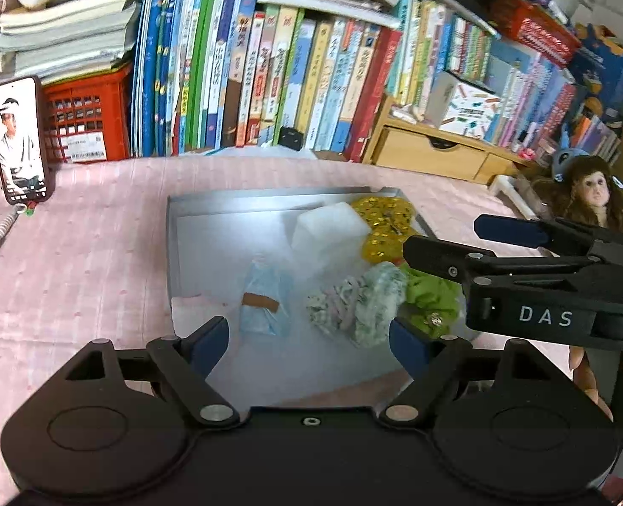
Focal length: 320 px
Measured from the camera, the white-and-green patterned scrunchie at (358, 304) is 0.24 metres away.
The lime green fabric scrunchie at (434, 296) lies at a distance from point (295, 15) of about 0.38 metres.
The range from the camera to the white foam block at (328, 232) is 0.29 metres.
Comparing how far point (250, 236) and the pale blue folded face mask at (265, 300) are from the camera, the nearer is the pale blue folded face mask at (265, 300).
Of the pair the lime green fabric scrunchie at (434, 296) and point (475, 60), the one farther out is point (475, 60).
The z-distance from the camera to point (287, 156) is 0.46 metres.
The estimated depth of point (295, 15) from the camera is 0.33 metres.
